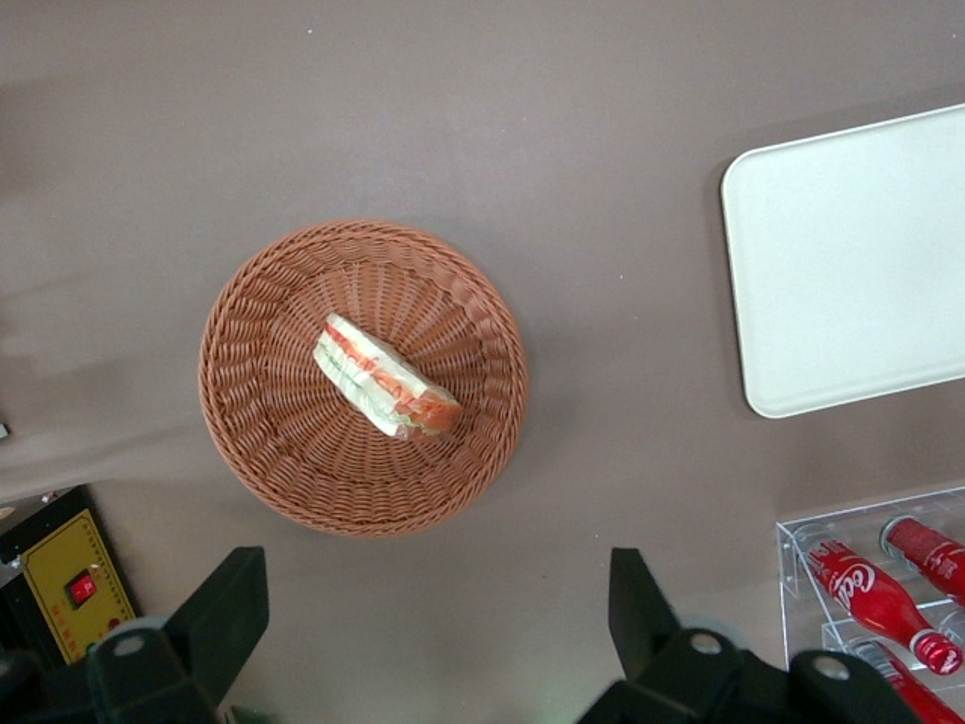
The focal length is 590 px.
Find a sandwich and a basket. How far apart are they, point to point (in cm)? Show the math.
Sandwich: pixel (385, 379), depth ≈ 47.3 cm
Basket: pixel (273, 438), depth ≈ 57.1 cm
Gap across the image ≈ 14.0 cm
Depth gap = 57.1 - 47.3 = 9.8 cm
Distance = √(gap across the image² + depth gap²) = √(14.0² + 9.8²) = 17.1 cm
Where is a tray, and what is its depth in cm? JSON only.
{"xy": [860, 257], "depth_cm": 56.9}
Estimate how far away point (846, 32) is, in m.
0.53
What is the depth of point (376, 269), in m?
0.55
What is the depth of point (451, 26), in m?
0.51
